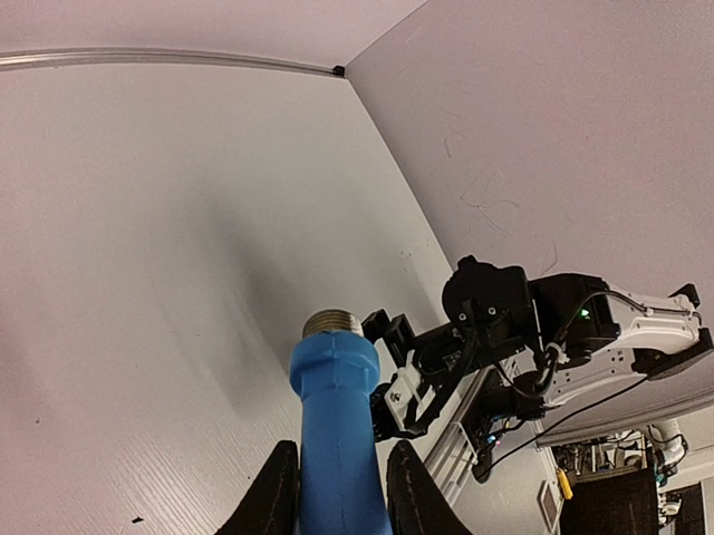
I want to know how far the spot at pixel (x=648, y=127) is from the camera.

About 52.5 centimeters.

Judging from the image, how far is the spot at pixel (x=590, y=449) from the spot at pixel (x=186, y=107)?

About 357.6 centimeters.

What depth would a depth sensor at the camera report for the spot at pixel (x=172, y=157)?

About 41.7 centimeters.

